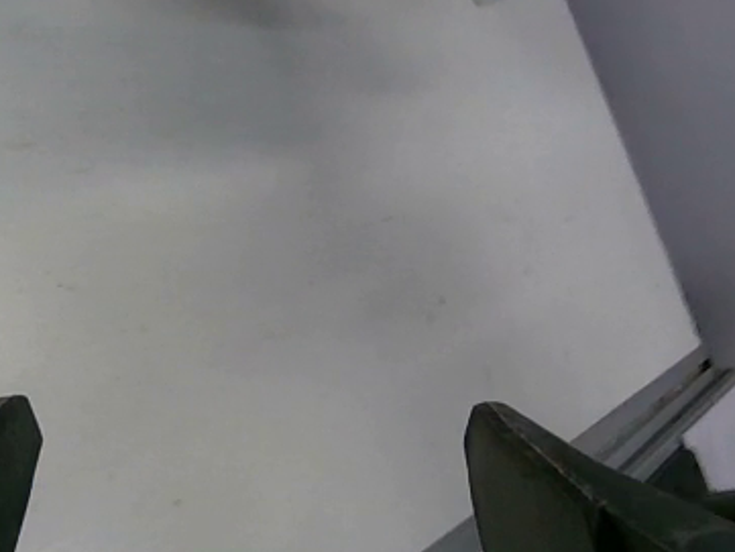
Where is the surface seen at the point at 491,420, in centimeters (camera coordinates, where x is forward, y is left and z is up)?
(13.5, -2.0, -2.4)

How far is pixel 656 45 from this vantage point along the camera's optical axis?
0.741 metres

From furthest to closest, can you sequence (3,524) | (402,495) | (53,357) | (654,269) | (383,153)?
(654,269), (383,153), (402,495), (53,357), (3,524)

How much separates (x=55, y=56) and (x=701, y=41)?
590mm

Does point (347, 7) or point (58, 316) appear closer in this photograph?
point (58, 316)

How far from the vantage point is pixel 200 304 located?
0.315m

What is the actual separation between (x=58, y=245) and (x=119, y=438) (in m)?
0.072

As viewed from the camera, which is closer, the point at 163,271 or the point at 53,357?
the point at 53,357

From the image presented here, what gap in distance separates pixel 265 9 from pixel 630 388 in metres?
0.353

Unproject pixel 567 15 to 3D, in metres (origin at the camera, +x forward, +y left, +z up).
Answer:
(0.695, -0.163, 0.214)

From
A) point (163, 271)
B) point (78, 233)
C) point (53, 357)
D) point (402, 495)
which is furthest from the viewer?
point (402, 495)

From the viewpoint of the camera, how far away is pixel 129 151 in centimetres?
31.4

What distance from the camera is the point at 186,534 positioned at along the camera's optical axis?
277 mm

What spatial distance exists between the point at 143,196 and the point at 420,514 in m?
0.192

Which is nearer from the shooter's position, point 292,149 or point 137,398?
point 137,398

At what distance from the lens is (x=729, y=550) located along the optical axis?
80 mm

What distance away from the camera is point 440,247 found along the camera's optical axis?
453 mm

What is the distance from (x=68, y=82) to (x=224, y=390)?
0.134 meters

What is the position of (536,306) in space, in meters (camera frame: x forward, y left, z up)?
(0.510, -0.103, -0.020)

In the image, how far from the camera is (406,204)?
1.451ft

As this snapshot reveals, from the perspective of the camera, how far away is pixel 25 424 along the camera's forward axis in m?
0.138

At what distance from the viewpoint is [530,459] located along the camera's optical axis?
0.374 feet

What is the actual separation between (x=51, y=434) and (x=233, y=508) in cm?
7.8
